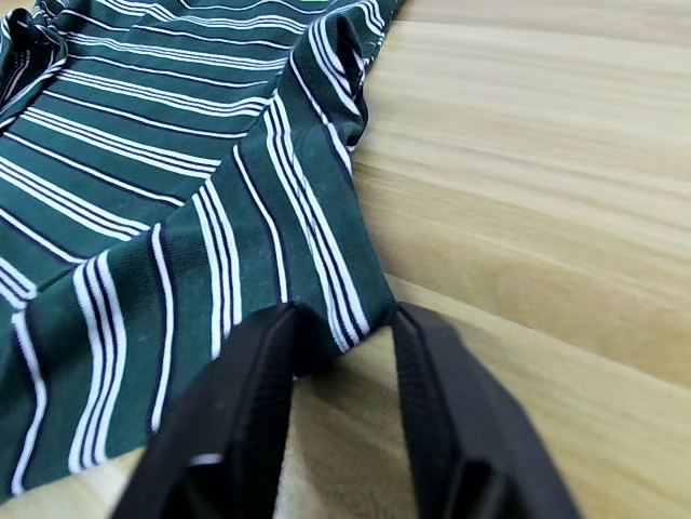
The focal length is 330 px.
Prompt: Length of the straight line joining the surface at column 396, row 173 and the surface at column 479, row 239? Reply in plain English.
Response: 4.3 centimetres

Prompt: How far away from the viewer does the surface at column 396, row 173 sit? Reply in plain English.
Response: 13.0 centimetres, roughly.

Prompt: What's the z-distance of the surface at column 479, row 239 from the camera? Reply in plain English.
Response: About 11.0 centimetres from the camera.

